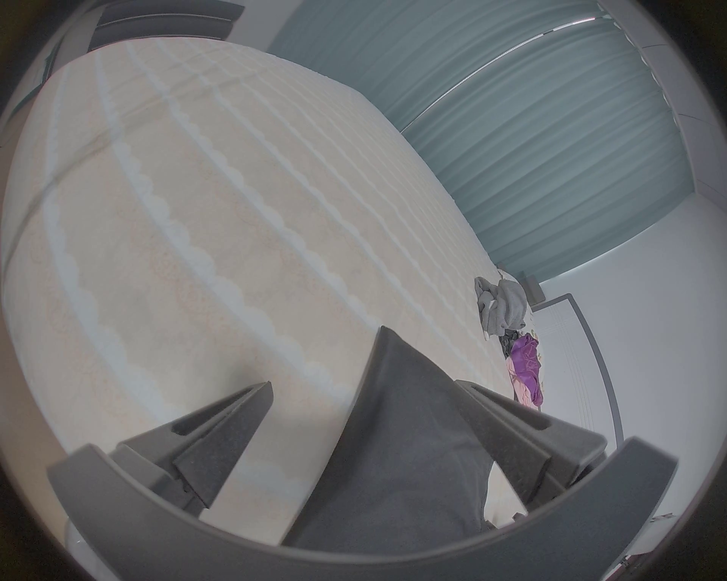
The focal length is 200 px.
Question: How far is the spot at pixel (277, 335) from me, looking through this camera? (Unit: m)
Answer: Looking through the camera, the spot at pixel (277, 335) is about 0.127 m away.

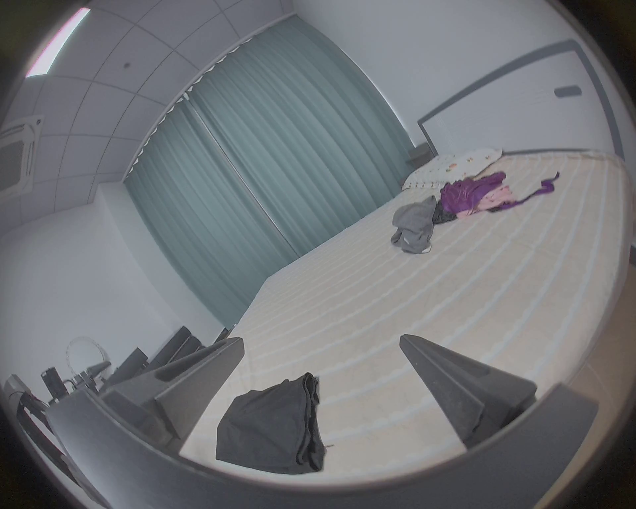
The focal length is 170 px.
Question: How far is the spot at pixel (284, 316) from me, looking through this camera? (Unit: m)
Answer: Looking through the camera, the spot at pixel (284, 316) is about 0.724 m away.

